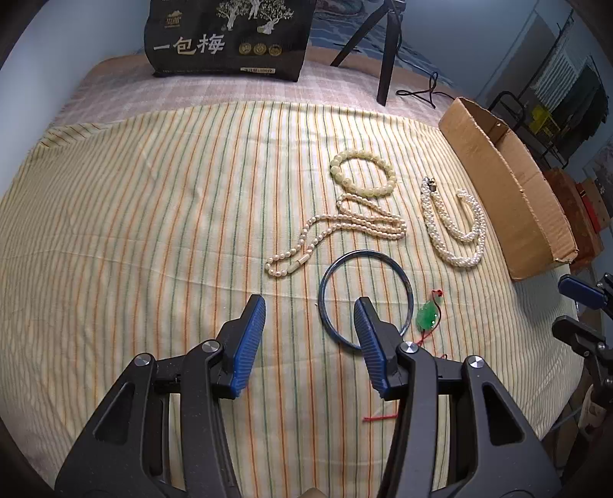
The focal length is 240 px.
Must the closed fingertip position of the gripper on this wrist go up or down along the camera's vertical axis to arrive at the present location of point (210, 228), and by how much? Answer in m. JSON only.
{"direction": "up", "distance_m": 0.044}

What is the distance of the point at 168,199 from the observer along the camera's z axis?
15.4cm

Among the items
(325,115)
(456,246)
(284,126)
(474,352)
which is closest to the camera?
(474,352)

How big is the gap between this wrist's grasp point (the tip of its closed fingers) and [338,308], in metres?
0.027

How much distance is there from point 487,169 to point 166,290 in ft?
1.092

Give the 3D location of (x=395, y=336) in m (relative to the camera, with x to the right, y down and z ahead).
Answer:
(0.036, 0.038, 0.085)

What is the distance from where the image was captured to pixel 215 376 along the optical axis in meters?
0.065

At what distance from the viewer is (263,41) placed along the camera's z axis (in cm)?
21.4

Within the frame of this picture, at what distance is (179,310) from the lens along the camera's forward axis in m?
0.125

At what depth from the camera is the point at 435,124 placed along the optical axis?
0.298m

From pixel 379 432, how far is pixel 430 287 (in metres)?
0.116

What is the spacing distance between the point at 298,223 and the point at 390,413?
0.150 meters

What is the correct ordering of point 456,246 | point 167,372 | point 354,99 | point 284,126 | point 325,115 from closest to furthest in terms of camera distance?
point 167,372
point 456,246
point 284,126
point 325,115
point 354,99

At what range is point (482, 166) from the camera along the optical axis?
21.7cm

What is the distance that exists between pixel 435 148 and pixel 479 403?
29.4 cm

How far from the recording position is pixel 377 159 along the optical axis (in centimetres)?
21.4

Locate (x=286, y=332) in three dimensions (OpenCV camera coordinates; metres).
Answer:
(-0.012, 0.054, 0.134)

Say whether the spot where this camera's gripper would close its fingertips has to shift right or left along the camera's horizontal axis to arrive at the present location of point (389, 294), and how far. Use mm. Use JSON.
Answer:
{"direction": "right", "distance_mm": 58}

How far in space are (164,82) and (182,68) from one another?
3.3 centimetres

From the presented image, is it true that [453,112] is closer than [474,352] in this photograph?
No

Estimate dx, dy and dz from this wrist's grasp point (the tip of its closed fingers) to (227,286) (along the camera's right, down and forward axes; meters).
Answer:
(-0.048, -0.007, 0.008)

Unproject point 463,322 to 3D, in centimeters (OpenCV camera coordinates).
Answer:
(13.2, 6.8, 15.9)

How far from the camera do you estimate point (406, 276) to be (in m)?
0.166

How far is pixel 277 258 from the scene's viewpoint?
5.99 inches

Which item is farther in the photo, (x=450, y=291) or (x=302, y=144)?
(x=302, y=144)

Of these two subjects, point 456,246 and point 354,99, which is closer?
point 456,246

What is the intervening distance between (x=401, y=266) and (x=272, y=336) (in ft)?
0.347
